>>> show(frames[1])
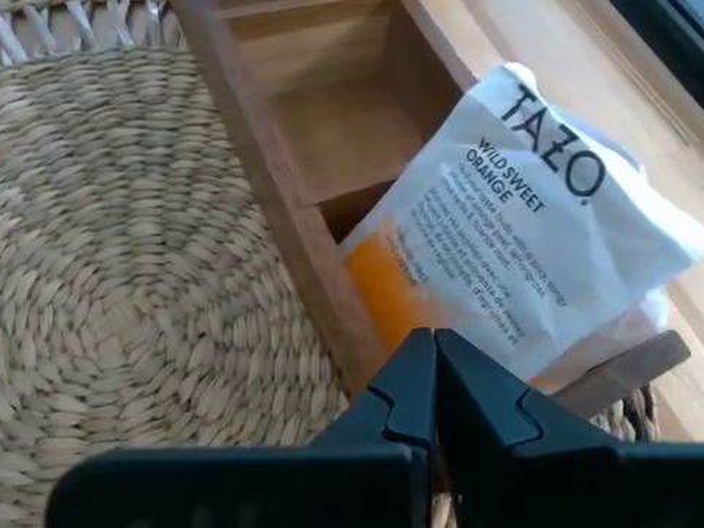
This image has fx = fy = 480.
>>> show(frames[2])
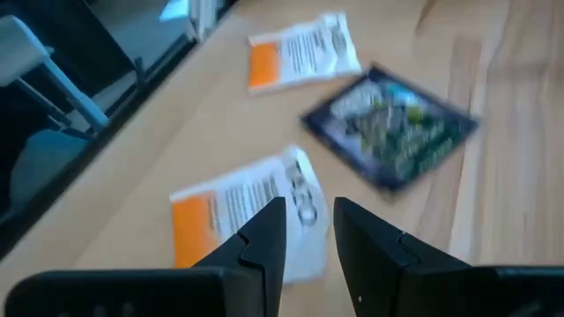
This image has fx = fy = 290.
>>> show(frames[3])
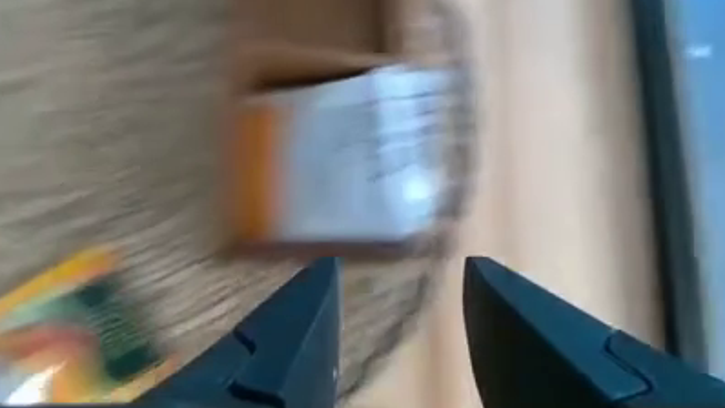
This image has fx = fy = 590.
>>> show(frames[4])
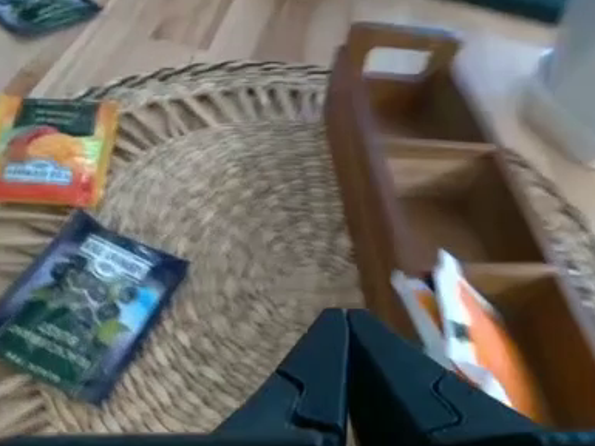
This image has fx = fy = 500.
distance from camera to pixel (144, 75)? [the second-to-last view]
Looks like 25.4 centimetres.
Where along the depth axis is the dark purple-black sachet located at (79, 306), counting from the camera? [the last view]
I'd estimate 21.2 centimetres.
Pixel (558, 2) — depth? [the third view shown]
Depth: 33.7 centimetres.
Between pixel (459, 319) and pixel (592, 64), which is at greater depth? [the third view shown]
Looks like pixel (592, 64).
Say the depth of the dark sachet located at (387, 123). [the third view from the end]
Around 14.9 centimetres.
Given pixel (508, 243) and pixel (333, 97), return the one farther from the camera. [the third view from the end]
Pixel (333, 97).
